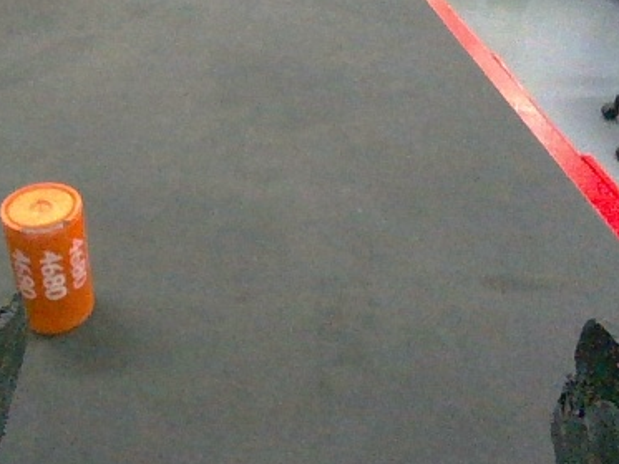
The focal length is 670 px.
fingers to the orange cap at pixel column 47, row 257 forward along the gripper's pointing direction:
22 cm.
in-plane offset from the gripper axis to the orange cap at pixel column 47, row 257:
11 cm left, then 16 cm down.
